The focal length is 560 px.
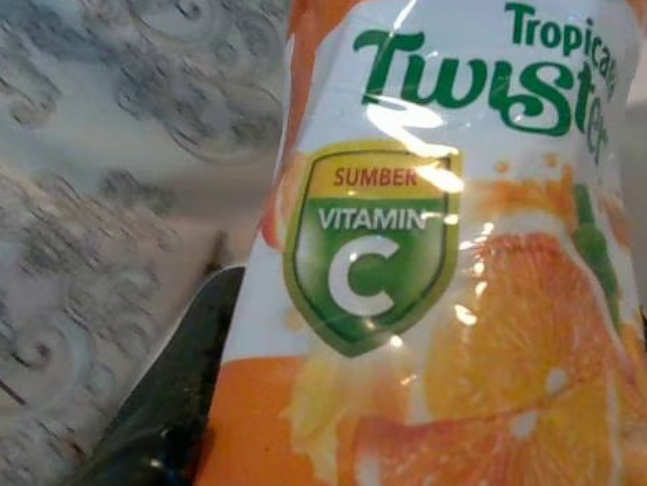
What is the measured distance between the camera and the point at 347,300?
62 mm

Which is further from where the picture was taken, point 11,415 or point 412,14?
point 11,415

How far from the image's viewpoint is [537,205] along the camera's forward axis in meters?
0.063

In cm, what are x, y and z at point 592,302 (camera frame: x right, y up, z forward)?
(3.1, -0.7, 6.2)

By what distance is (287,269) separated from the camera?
6.6 centimetres

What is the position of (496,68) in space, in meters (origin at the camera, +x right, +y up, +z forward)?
(0.021, 0.022, 0.068)

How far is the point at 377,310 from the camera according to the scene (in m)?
0.061

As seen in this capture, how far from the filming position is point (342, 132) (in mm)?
69

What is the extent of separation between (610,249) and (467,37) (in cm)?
3.2

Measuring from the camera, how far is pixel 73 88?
420 millimetres

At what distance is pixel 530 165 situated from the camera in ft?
0.211

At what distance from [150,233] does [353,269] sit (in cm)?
36.7

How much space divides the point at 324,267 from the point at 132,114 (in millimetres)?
417

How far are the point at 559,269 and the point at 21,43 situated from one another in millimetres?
436

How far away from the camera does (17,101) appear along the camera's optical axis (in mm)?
400

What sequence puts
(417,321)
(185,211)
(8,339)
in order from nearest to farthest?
1. (417,321)
2. (8,339)
3. (185,211)

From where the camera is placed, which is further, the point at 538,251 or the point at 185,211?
the point at 185,211

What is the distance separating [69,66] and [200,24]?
4.25 inches

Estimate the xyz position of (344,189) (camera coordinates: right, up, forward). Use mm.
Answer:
(3, 6, 66)

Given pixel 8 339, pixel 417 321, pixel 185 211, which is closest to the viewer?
pixel 417 321

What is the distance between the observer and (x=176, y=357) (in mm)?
74
